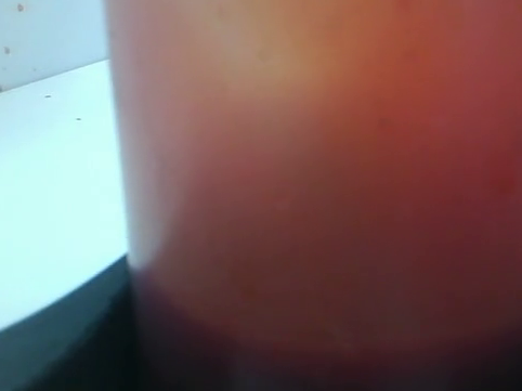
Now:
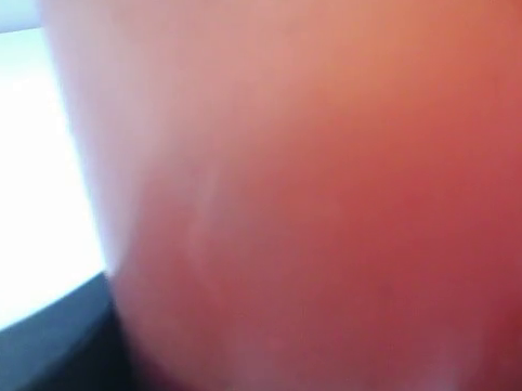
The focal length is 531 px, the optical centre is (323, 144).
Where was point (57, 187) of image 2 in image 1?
out of view
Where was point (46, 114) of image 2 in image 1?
out of view
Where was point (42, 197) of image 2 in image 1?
out of view
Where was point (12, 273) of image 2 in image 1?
out of view
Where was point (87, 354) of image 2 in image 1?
on the gripper
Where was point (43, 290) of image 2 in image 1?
out of view
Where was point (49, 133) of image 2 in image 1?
out of view
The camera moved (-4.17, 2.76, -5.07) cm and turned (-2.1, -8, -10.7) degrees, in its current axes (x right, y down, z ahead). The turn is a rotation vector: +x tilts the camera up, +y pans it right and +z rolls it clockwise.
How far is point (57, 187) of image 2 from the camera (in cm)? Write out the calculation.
Match in image 1: out of view, so can't triangulate
Estimated depth ≈ 29.6 cm
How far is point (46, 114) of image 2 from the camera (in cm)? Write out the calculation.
Match in image 1: out of view, so can't triangulate
Estimated depth ≈ 35.2 cm
